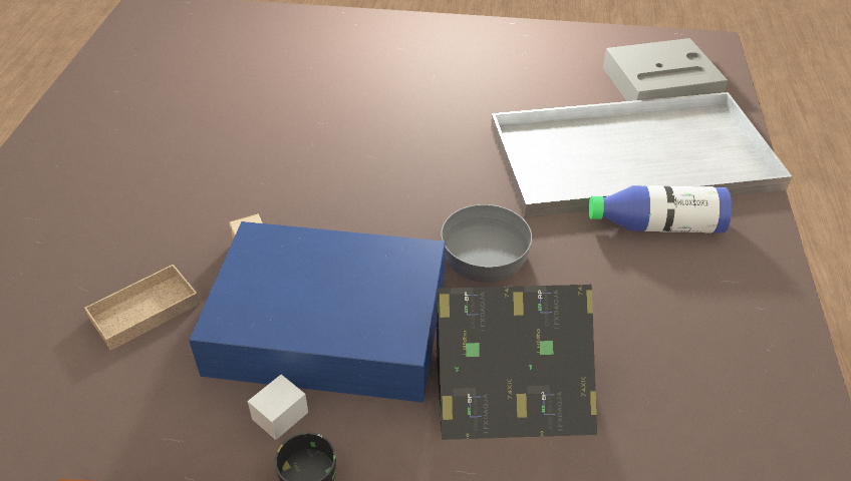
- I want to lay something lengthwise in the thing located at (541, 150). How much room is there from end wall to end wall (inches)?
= 14
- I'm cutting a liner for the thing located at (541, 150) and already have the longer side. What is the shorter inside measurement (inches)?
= 8
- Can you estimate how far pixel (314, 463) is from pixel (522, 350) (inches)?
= 9
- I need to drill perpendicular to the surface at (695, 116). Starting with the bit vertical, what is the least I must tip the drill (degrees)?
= 0
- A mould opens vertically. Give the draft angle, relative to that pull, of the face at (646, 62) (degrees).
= 90
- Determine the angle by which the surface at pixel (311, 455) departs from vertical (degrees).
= 90
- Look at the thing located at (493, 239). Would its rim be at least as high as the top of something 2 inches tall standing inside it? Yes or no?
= no
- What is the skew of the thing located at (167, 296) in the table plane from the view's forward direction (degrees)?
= 50
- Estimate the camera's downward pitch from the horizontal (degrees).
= 44
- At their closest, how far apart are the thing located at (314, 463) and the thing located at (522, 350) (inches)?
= 4
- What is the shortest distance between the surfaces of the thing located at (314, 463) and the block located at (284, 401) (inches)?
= 1
